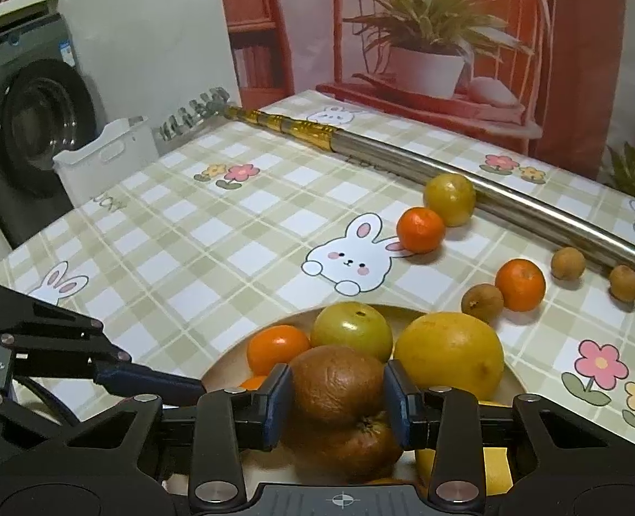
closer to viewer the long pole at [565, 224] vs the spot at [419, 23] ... long pole at [565, 224]
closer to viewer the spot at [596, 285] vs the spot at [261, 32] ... spot at [596, 285]
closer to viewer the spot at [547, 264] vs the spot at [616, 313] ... spot at [616, 313]
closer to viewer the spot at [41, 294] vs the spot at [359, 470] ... spot at [359, 470]
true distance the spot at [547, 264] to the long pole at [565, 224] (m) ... 0.042
